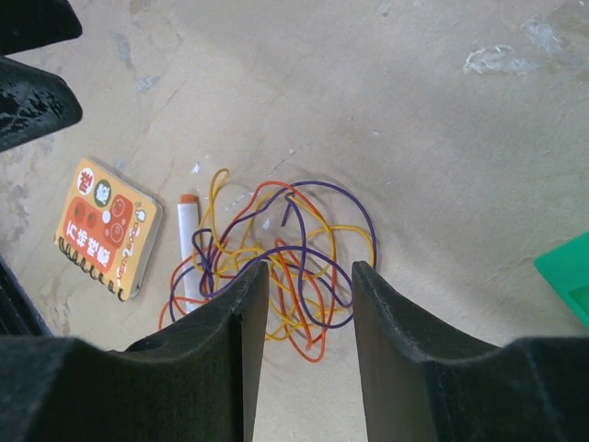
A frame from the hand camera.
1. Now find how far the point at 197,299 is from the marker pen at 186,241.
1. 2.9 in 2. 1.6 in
2
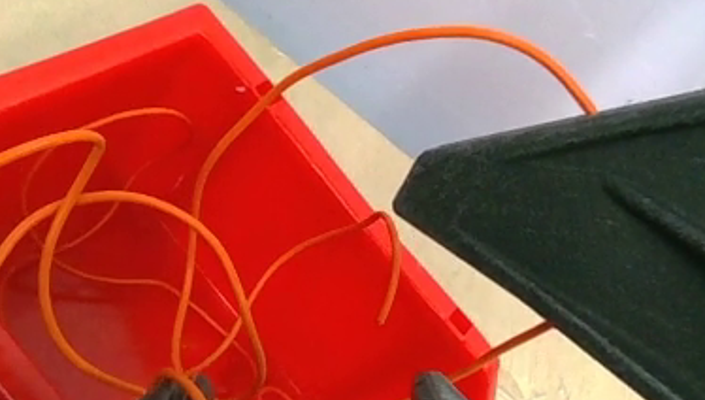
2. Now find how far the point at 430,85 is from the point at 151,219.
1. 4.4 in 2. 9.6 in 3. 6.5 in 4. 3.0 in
3
